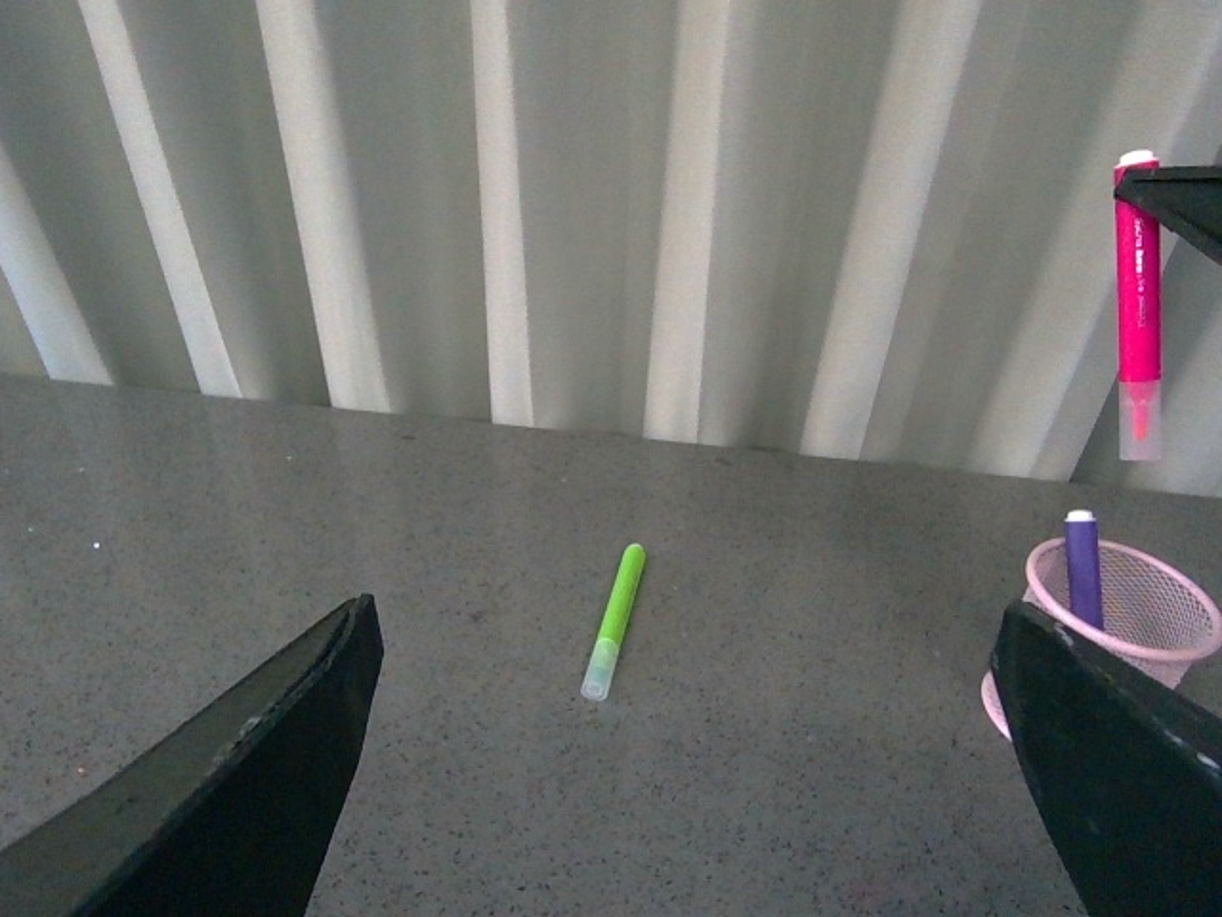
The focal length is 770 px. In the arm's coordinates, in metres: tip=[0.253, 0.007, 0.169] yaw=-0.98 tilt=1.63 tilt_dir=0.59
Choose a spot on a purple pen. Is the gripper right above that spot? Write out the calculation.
Purple pen: pixel (1079, 524)
Spot straight below the gripper: below the picture
Offset right in the picture ~ 0.250 m
Offset up in the picture ~ 0.274 m
Picture right, in the arm's axes = (cos(yaw), sin(yaw)) = (cos(-0.98), sin(-0.98)) = (0.557, -0.830)
Picture up, in the arm's axes = (-sin(yaw), cos(yaw)) = (0.830, 0.557)
Move = offset right * picture right + offset up * picture up = 0.250 * (0.557, -0.830) + 0.274 * (0.830, 0.557) = (0.367, -0.055) m
Target = tip + move = (0.253, 0.007) + (0.367, -0.055) = (0.620, -0.048) m
Distance to move = sqrt(0.367**2 + (-0.055)**2) = 0.371 m
Lined up (within 0.02 m)? 0.371 >= 0.02, so no
